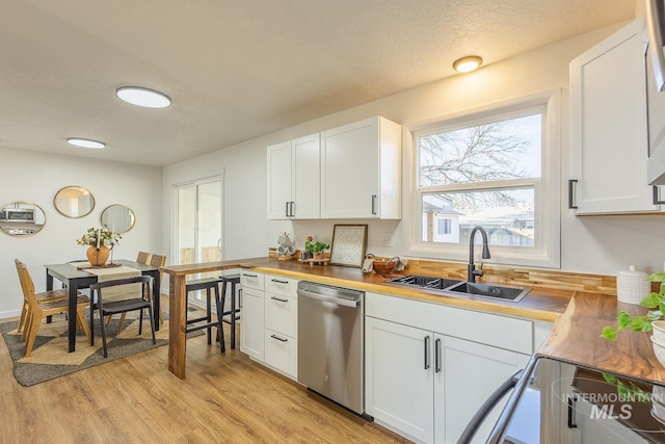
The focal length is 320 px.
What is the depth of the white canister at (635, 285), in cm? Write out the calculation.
Edges: (632, 265), (632, 304)
Physical size ≈ 19.7 cm
Size in the image = 304 − 265 = 39 px
Depth = focal length × physical size / size in the image = 320 × 19.7 / 39 = 161.6 cm
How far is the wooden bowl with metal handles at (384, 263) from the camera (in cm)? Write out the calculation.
Edges: (363, 261), (406, 266)
Physical size ≈ 35.2 cm
Size in the image = √((406 − 363)² + (266 − 261)²) = 43 px
Depth = focal length × physical size / size in the image = 320 × 35.2 / 43 = 262.0 cm
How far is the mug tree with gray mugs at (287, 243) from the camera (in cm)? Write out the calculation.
Edges: (286, 231), (286, 260)
Physical size ≈ 30.4 cm
Size in the image = 260 − 231 = 29 px
Depth = focal length × physical size / size in the image = 320 × 30.4 / 29 = 335.4 cm
